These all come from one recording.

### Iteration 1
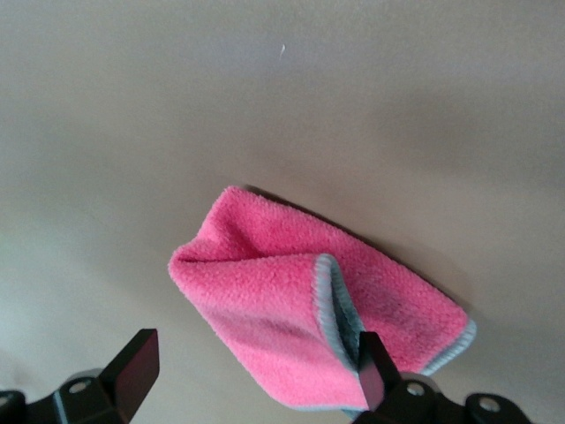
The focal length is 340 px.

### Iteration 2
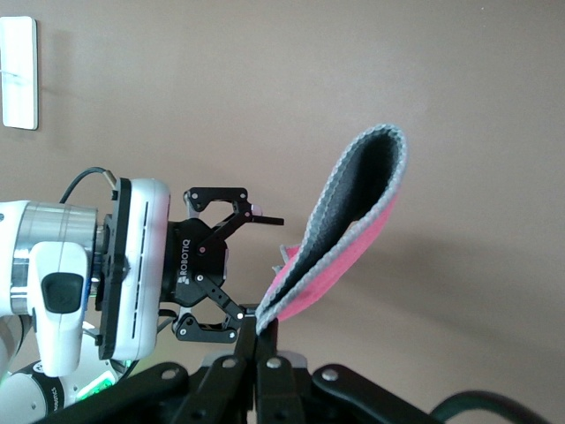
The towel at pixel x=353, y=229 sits 0.152 m from the camera.
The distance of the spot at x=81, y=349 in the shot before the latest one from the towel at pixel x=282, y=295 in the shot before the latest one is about 0.354 m.

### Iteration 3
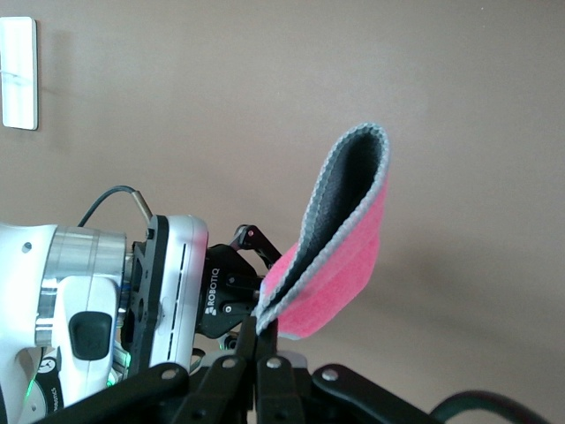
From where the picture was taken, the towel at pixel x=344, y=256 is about 0.161 m away.
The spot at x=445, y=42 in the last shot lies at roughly 0.478 m from the camera.

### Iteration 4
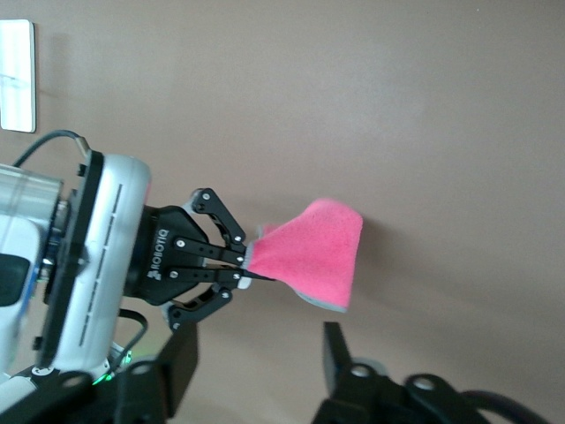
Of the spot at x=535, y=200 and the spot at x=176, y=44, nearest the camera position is the spot at x=535, y=200.
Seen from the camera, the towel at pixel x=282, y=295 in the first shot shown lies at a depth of 0.130 m.
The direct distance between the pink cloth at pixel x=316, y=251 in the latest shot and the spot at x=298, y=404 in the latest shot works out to 0.427 m.
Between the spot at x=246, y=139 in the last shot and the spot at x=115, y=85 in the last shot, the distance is 0.321 m.
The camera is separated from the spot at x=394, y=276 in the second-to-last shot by 0.543 m.
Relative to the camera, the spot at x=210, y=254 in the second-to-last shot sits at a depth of 0.307 m.
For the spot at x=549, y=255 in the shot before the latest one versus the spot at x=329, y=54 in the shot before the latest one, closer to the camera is the spot at x=549, y=255 in the shot before the latest one.
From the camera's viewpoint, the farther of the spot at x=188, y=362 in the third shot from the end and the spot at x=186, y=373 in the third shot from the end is the spot at x=188, y=362 in the third shot from the end.
